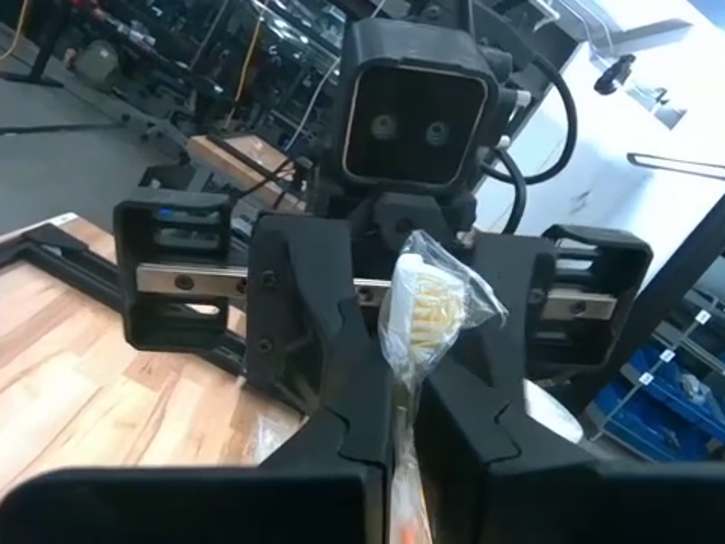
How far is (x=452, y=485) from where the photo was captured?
0.228 ft

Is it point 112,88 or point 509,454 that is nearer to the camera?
point 509,454

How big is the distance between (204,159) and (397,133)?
1.755 meters

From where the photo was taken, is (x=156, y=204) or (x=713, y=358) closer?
(x=156, y=204)

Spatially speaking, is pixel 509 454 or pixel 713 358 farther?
pixel 713 358

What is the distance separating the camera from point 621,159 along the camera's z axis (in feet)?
14.977

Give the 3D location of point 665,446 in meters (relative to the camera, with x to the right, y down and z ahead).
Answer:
(2.854, 1.647, 4.579)

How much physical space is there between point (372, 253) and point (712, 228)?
638mm

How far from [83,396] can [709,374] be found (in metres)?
5.559

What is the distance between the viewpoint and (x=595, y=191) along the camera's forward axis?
4.678 m

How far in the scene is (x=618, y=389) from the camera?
4.657 metres

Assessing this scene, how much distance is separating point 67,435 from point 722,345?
18.530 feet

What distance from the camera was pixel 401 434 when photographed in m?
0.092

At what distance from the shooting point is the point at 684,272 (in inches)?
25.24

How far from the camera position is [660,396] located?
4558mm

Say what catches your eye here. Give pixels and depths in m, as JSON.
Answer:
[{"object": "wrapped toothbrush", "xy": [426, 307], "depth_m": 0.099}]

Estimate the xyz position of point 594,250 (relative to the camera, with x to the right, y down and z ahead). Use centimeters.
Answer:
(8.7, -0.8, 18.3)

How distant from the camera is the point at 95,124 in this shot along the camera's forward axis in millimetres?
4032
